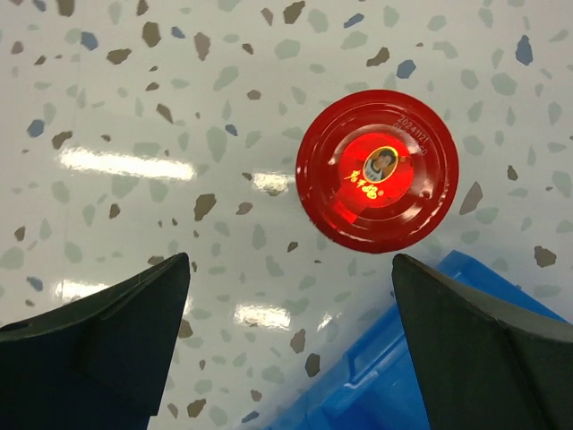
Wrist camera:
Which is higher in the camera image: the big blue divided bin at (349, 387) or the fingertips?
the fingertips
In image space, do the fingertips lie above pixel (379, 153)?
no
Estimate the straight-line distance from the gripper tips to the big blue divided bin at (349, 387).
around 5.0 in
